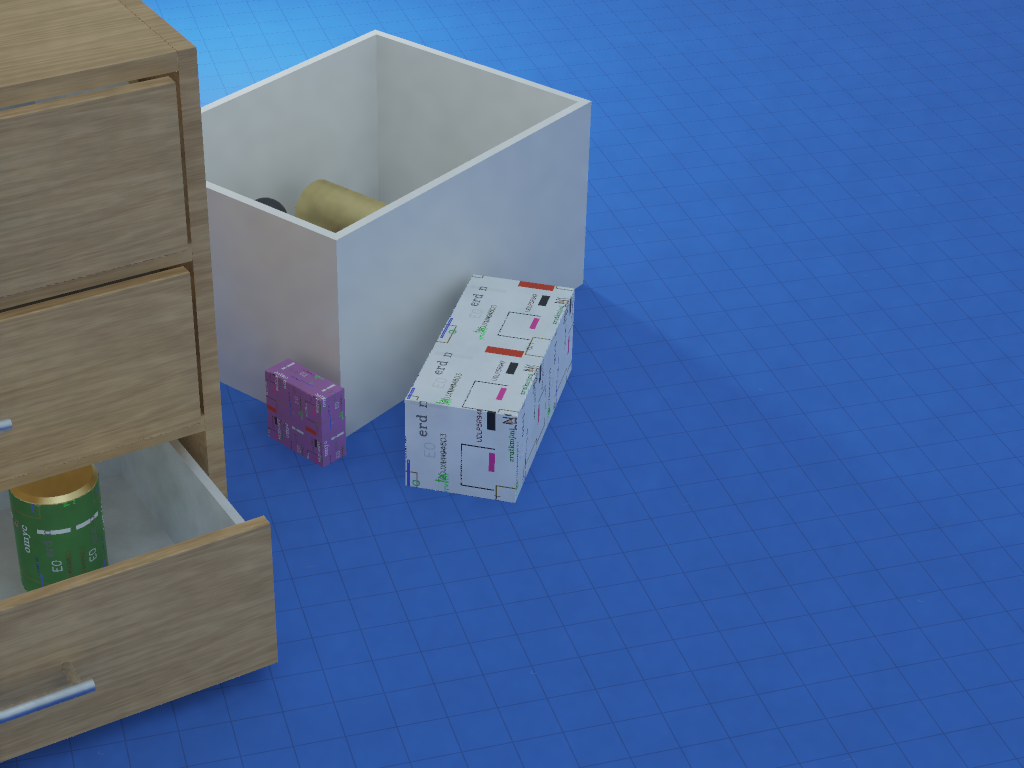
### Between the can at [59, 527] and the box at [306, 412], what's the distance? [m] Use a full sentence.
From the can at [59, 527] to the box at [306, 412] it is 0.31m.

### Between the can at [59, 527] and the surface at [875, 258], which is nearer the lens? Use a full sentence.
Between the surface at [875, 258] and the can at [59, 527], the one more in the foreground is the can at [59, 527].

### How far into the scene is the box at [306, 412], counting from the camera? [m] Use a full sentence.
In this image, the depth of the box at [306, 412] is roughly 1.88m.

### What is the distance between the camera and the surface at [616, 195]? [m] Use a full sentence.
Along the camera's viewing axis, the surface at [616, 195] is 2.39m out.

